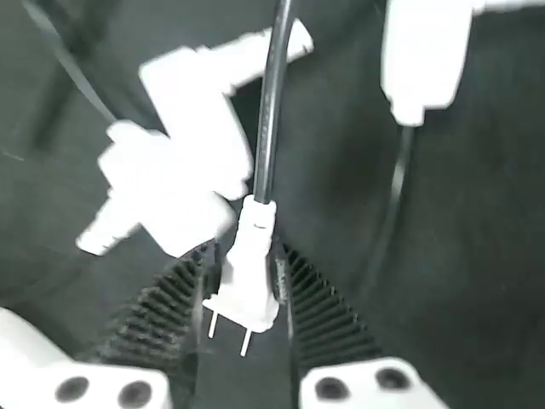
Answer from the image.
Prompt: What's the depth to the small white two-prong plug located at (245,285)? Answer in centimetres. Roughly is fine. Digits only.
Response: 13

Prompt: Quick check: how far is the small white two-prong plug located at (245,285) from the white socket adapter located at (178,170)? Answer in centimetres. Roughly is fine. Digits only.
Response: 5

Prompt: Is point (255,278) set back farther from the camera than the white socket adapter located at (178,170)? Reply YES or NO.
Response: NO

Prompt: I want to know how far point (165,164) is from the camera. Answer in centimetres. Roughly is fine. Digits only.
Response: 15

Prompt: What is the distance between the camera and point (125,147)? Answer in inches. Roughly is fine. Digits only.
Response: 6

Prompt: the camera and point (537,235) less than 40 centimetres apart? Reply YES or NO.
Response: YES

